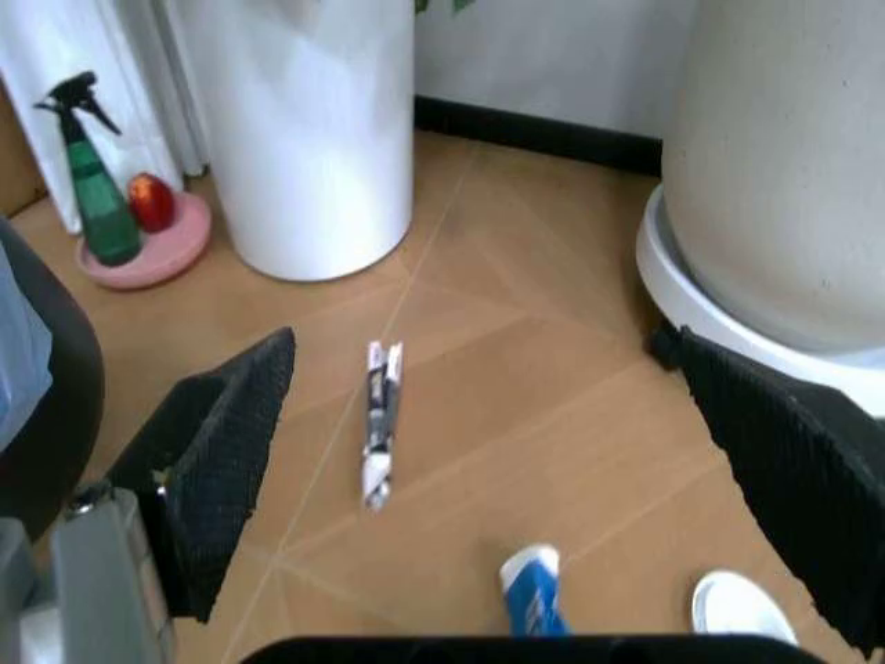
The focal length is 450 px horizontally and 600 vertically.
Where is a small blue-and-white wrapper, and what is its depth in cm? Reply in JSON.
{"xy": [533, 588], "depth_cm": 40.2}
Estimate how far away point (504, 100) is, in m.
0.995
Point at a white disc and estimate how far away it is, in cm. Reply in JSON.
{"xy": [744, 606], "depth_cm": 42.9}
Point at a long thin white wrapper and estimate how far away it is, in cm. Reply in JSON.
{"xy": [380, 419], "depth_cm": 52.7}
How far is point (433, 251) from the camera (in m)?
0.790
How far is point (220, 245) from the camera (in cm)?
80.6
